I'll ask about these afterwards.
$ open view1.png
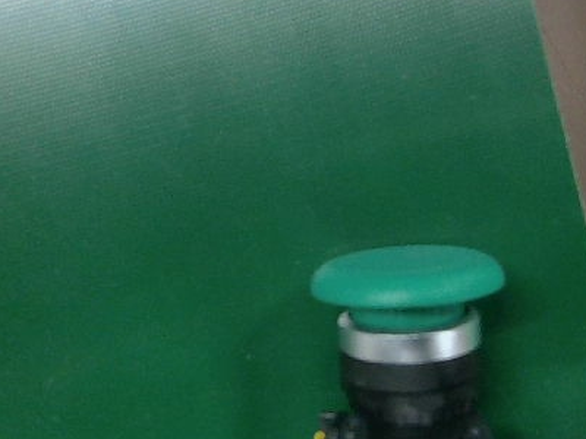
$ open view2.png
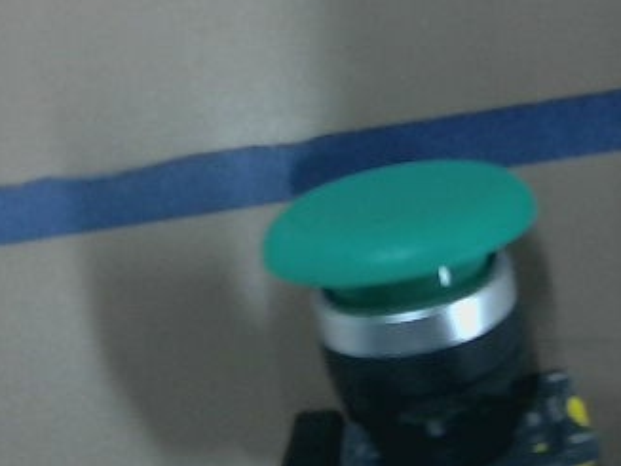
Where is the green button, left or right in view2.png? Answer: Right
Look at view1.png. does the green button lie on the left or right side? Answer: Right
